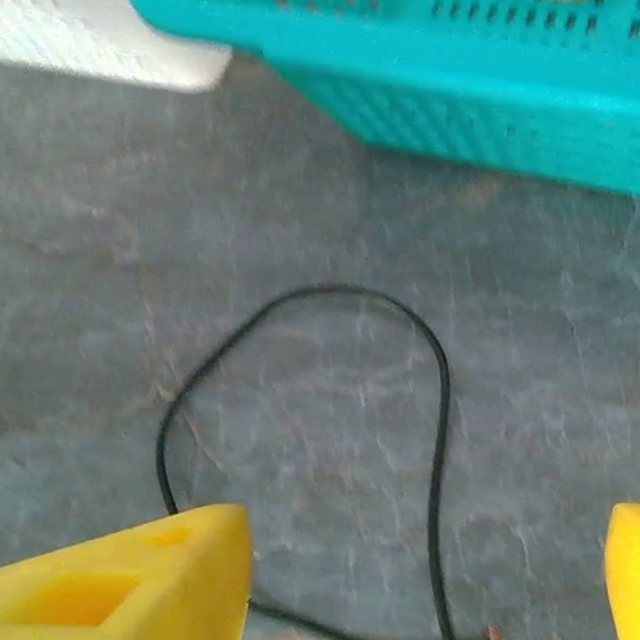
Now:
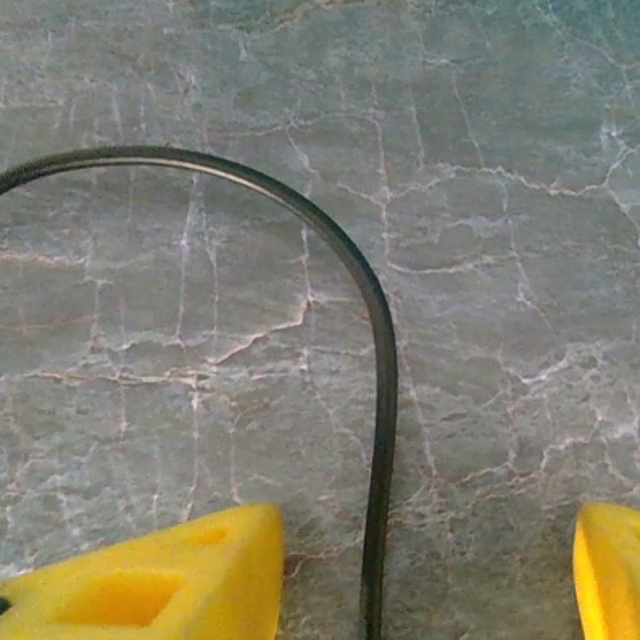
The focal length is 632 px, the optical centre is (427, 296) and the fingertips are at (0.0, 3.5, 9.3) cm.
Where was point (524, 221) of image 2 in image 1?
[518, 321]
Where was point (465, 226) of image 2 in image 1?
[489, 322]
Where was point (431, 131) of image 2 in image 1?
[476, 274]
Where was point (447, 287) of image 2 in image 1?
[478, 353]
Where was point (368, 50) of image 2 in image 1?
[448, 231]
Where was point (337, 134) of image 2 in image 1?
[431, 275]
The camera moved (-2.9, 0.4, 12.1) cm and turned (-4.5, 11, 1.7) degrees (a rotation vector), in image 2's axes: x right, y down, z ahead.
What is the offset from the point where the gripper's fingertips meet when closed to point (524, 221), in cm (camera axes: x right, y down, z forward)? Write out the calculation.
Match in image 1: (518, 321)
Lens distortion: small
With the camera's turn undone = (518, 321) rotated by (4.5, -11, -1.7) degrees = (396, 270)
Disparity in x = 396 - 524 = -128 px
Pixels from centre = 396 - 427 = -31 px
Depth = (focal length · move right - pixels from centre · move ahead) / disparity = (632 · (-2.9) - (-31) · 12.1) / (-128) = (-1832.8 - (-375.1)) / (-128) = -1457.7 / (-128) = 11.4 cm
Right of the camera = (x - centre x) · depth / focal length = (524 - 427) · 11.4 / 632 = 1.7 cm
Down from the camera = (y - centre y) · depth / focal length = (221 - 296) · 11.4 / 632 = -1.4 cm
Offset = (right, down, depth) - fingertips = (1.7, -1.4, 11.4) - (0.0, 3.5, 9.3) = (1.7, -4.9, 2.1) cm
Is that point where the fingertips would close? no
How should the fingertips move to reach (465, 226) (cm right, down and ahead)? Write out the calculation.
Match in image 1: (489, 322)
Lens distortion: small
With the camera's turn undone = (489, 322) rotated by (4.5, -11, -1.7) degrees = (367, 272)
Disparity in x = 367 - 465 = -98 px
Pixels from centre = 367 - 427 = -60 px
Depth = (focal length · move right - pixels from centre · move ahead) / disparity = (632 · (-2.9) - (-60) · 12.1) / (-98) = (-1832.8 - (-726)) / (-98) = -1106.8 / (-98) = 11.3 cm
Right of the camera = (x - centre x) · depth / focal length = (465 - 427) · 11.3 / 632 = 0.7 cm
Down from the camera = (y - centre y) · depth / focal length = (226 - 296) · 11.3 / 632 = -1.3 cm
Offset = (right, down, depth) - fingertips = (0.7, -1.3, 11.3) - (0.0, 3.5, 9.3) = (0.7, -4.8, 2.0) cm
Is that point where the fingertips would close? no
